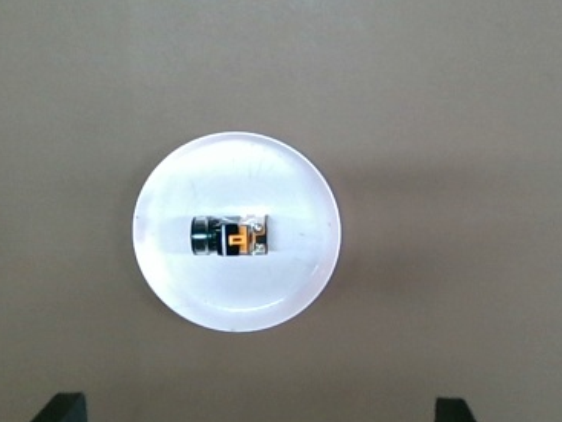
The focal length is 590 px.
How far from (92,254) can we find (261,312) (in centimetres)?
16.4

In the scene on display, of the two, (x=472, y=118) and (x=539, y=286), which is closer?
(x=472, y=118)

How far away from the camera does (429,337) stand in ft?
1.868

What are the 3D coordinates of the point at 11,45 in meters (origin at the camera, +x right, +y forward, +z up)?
(-0.231, 0.512, 0.143)

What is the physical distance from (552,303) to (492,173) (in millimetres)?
144

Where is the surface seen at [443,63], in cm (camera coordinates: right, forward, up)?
(14.3, 51.3, 13.0)

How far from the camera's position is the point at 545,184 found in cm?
53.6

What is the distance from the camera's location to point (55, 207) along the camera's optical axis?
0.544 m

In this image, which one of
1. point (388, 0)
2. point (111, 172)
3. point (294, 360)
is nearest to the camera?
point (388, 0)

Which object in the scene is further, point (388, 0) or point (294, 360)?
point (294, 360)

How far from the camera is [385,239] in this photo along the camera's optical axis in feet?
1.801

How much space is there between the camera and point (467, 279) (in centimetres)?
55.7

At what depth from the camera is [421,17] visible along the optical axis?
1.656 ft

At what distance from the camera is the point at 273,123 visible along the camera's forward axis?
0.526 m

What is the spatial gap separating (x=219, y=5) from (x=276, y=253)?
22.4cm

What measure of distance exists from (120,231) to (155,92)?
0.430 feet

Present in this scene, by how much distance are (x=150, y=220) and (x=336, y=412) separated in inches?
10.23

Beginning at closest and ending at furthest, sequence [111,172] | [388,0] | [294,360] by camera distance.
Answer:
[388,0], [111,172], [294,360]

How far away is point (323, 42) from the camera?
510 millimetres

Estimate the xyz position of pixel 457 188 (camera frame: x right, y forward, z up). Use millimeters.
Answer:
(162, 538, 21)

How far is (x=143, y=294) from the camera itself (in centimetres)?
56.2

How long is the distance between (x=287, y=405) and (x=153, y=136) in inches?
11.38
